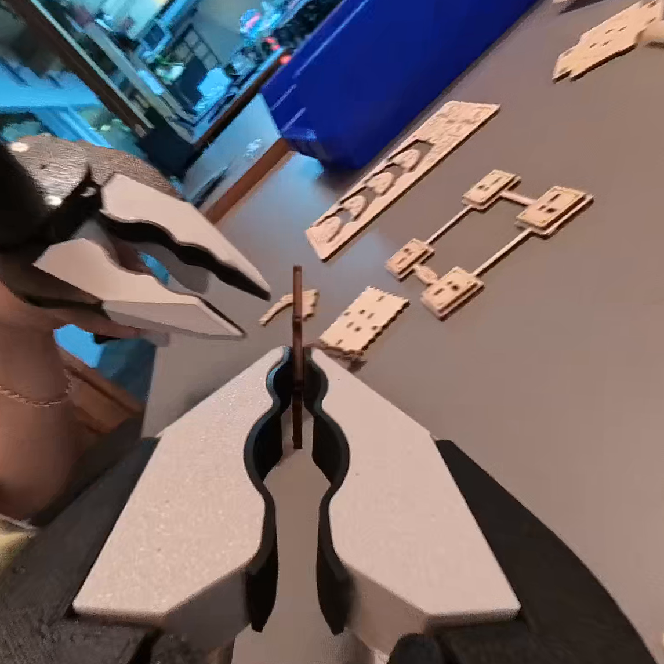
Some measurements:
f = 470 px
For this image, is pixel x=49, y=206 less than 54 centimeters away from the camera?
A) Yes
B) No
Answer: A
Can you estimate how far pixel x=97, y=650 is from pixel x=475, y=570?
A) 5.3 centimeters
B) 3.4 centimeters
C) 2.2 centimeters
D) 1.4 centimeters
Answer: A
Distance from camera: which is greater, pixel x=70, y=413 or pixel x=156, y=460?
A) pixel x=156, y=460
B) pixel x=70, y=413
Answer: B
